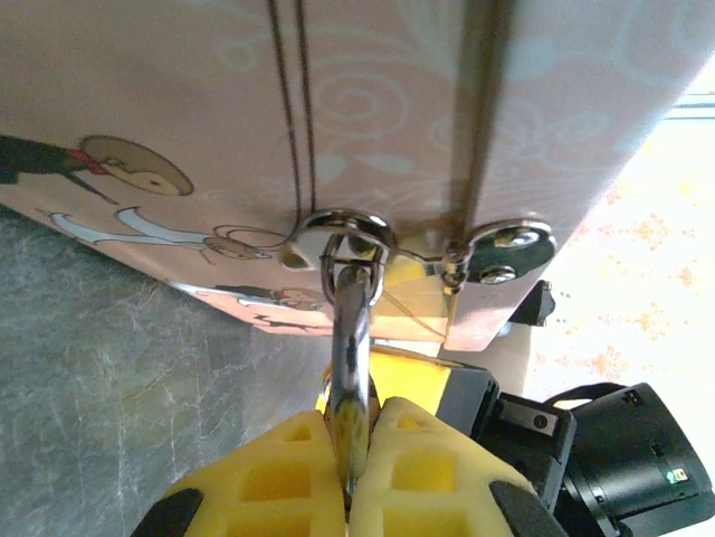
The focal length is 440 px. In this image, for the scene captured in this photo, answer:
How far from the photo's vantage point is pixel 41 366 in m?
0.084

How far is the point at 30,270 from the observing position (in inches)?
3.15

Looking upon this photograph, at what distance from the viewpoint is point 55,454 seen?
0.287 ft

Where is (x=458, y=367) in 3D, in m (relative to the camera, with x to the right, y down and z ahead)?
(0.040, 0.037, 0.165)

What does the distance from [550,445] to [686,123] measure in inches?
29.23

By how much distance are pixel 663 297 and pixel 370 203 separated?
2.501ft

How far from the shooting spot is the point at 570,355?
67.6cm

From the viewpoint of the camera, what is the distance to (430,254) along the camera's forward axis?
0.258 ft

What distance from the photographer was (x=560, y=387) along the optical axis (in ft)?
2.201

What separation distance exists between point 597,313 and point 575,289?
0.048 m

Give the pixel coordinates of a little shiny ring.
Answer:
[329,275]

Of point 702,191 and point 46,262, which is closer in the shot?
point 46,262

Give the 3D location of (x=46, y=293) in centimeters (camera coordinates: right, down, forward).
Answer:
(-5.9, 0.5, 8.3)

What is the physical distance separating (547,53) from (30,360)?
3.75 inches

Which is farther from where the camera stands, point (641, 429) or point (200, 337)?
point (641, 429)

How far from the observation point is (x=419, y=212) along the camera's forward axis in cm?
6.5

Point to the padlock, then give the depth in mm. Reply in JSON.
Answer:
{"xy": [351, 336], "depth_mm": 64}

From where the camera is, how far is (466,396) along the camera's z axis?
16.8 cm
